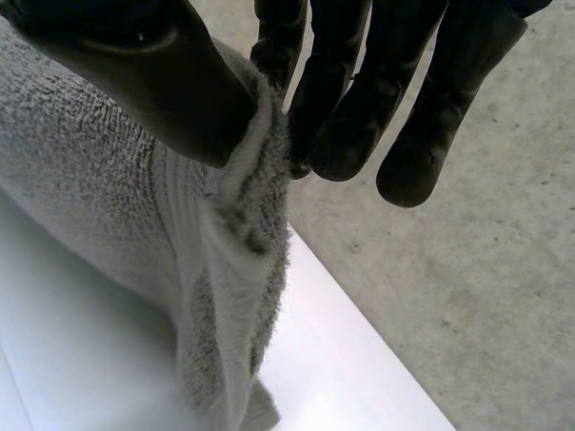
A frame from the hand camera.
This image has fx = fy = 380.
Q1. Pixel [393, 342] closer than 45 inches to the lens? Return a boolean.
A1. True

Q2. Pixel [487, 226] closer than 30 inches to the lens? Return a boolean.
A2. True

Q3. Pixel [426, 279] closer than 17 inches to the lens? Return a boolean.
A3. False

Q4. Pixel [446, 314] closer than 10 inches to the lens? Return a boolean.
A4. False

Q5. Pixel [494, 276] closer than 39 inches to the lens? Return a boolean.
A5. True

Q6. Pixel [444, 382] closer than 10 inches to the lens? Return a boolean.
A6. False

